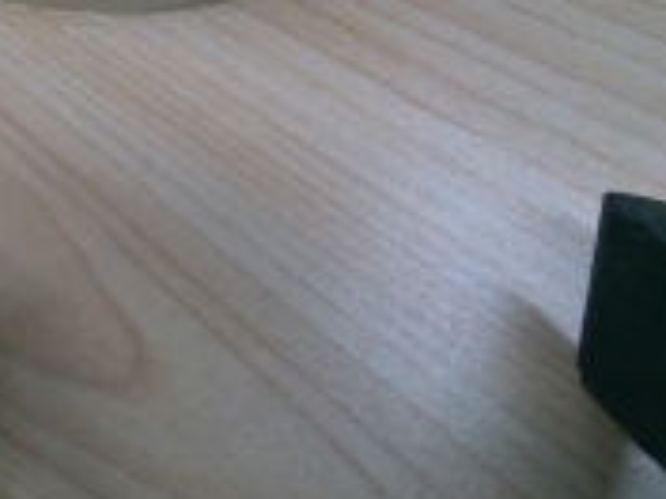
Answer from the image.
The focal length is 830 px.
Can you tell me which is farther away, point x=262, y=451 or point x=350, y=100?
The more distant is point x=350, y=100.
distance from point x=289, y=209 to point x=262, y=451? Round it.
They're about 3 cm apart.
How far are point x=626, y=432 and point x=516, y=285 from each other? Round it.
Somewhere around 2 cm.
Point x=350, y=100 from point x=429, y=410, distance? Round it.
My estimate is 5 cm.
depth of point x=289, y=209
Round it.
About 11 cm.
